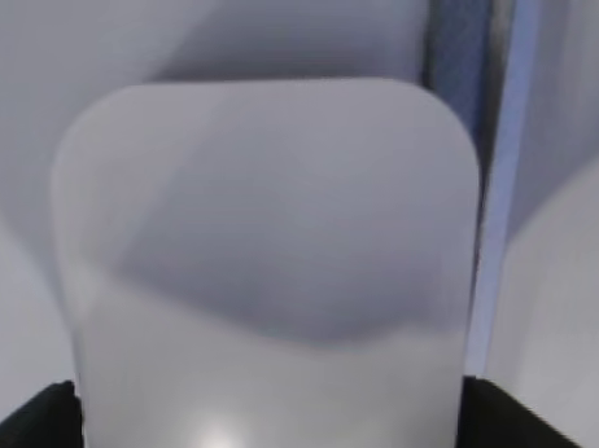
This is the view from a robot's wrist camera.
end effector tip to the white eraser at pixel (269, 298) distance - 3.3 cm
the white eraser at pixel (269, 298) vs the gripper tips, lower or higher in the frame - higher
